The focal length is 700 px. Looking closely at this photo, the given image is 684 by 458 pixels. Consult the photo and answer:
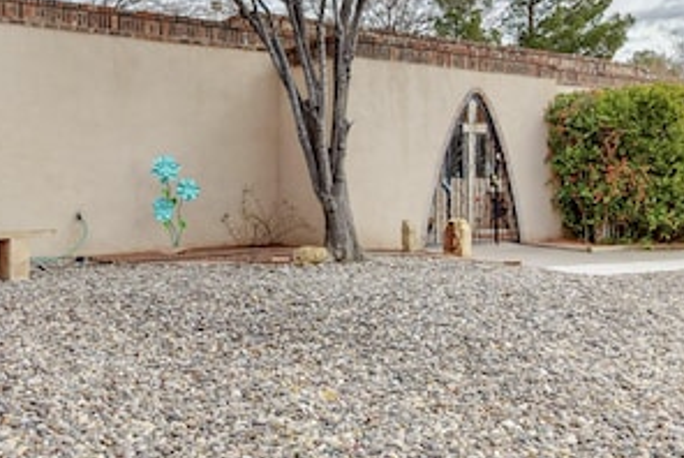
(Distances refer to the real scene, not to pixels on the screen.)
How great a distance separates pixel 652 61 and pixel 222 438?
24415mm

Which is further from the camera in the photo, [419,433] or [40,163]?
[40,163]

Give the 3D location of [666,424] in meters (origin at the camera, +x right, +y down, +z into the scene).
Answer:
(1.40, 0.83, 3.15)

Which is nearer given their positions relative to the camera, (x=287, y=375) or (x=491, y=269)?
(x=287, y=375)

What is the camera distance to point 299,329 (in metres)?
4.08

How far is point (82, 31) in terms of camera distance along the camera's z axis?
7048 mm

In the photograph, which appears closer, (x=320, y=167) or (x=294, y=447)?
(x=294, y=447)

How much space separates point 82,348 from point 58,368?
1.07 feet

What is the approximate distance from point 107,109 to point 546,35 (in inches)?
545

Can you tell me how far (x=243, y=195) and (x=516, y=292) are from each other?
410 centimetres

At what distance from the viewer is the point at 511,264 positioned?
699 centimetres

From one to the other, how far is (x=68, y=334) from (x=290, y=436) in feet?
5.70

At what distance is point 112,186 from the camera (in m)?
7.43

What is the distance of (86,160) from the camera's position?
7.24 m

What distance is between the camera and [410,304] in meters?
4.66

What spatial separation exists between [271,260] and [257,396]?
381cm

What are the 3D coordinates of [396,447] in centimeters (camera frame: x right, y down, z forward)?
(20, 82, 275)

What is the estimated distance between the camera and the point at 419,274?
19.2ft

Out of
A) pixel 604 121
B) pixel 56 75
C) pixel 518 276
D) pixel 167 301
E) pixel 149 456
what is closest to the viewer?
pixel 149 456

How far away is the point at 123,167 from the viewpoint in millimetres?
7480

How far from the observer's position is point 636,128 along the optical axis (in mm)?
8900

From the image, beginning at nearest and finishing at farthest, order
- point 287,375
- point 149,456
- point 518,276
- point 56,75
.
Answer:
point 149,456 < point 287,375 < point 518,276 < point 56,75

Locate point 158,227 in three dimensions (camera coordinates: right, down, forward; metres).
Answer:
(-2.06, -0.03, 7.77)
